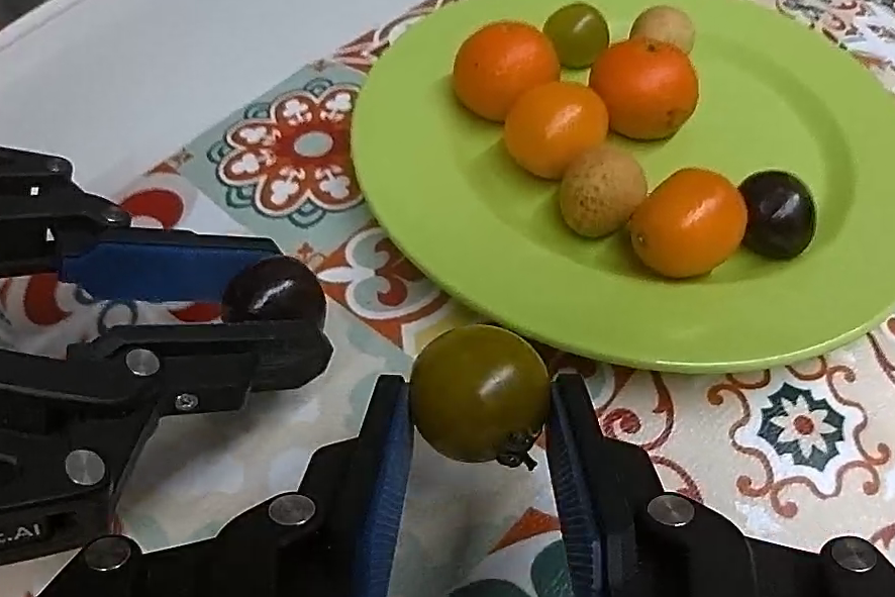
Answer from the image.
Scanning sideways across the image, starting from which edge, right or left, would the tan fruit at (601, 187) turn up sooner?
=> Right
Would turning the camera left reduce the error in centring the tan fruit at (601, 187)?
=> No
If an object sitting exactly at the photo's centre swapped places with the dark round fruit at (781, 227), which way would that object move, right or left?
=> Right
